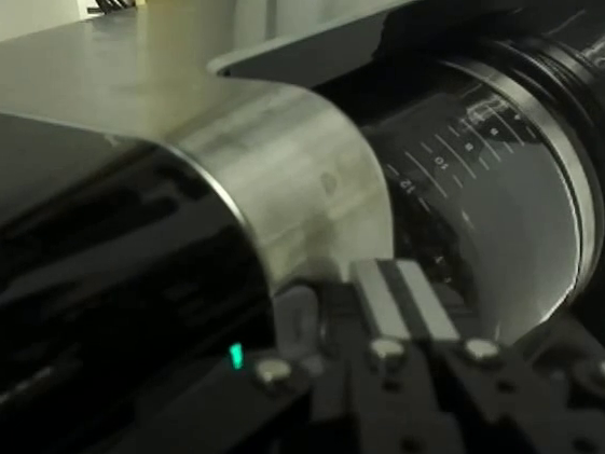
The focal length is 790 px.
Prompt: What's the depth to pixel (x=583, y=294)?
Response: ~14.3 inches

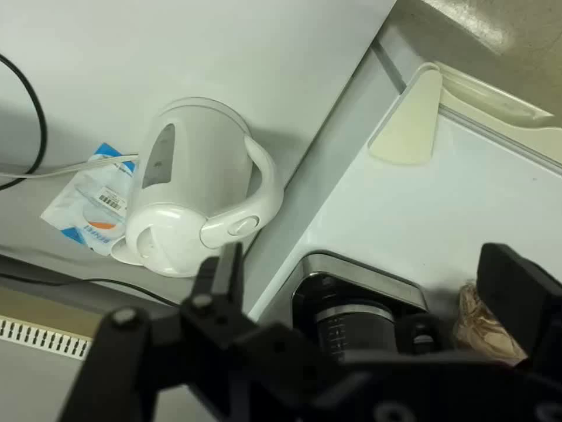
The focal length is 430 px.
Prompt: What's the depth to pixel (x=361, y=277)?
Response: ~23.6 inches

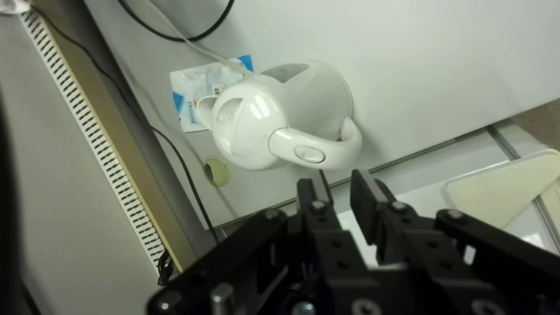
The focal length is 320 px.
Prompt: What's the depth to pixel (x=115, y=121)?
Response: ~27.2 inches

